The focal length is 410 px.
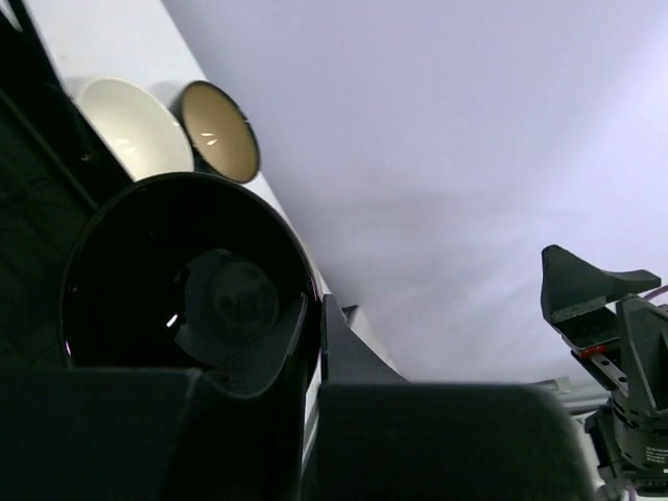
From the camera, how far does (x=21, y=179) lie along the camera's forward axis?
0.29 metres

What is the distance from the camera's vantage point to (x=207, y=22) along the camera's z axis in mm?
582

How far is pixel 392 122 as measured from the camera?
0.59 m

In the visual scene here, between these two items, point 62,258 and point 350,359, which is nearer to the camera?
point 350,359

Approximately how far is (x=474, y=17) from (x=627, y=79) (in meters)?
0.20

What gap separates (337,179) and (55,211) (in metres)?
0.42

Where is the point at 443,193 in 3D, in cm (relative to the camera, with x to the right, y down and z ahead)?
(16.9, -9.1, 62.4)

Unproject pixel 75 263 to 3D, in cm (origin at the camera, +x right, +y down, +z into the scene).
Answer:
(-10.2, 0.4, 16.1)

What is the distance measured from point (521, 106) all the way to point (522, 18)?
0.10 meters

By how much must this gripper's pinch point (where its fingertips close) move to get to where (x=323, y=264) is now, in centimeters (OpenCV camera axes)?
(-1.1, 0.3, 59.7)

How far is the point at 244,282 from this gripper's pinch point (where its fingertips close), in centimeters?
5.6

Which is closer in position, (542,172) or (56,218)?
(56,218)

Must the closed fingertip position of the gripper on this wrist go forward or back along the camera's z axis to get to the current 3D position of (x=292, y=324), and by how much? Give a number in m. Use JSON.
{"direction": "back", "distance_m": 0.040}

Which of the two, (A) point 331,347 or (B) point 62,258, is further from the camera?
(B) point 62,258

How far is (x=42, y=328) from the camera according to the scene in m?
0.28

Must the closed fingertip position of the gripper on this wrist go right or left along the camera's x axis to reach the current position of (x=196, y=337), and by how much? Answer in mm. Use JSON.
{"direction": "left", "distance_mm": 58}

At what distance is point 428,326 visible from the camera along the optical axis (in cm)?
76.0

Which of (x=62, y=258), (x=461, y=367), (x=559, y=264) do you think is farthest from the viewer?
(x=461, y=367)

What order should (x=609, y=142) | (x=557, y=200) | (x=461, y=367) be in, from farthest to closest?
(x=461, y=367) → (x=557, y=200) → (x=609, y=142)

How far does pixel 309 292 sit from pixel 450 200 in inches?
20.78

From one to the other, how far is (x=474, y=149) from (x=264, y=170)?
33.0 centimetres

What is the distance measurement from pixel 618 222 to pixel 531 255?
123 millimetres

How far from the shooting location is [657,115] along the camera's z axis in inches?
19.86

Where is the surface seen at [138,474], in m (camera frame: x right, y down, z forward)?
(-0.014, 0.016, 0.029)

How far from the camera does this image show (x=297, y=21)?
554 millimetres

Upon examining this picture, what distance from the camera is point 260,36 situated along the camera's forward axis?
575 mm

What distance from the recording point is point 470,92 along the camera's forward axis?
54.4cm
